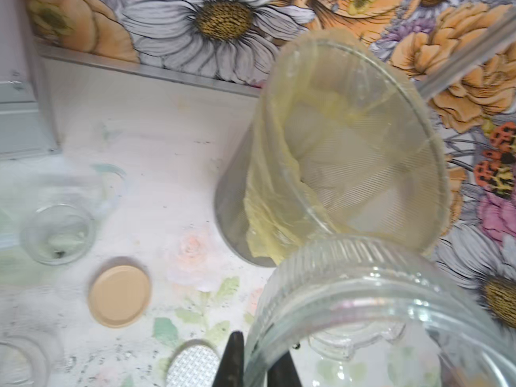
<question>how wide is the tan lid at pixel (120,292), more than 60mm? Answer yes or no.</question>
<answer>Yes</answer>
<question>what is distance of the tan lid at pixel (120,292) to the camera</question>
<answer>About 15.1in</answer>
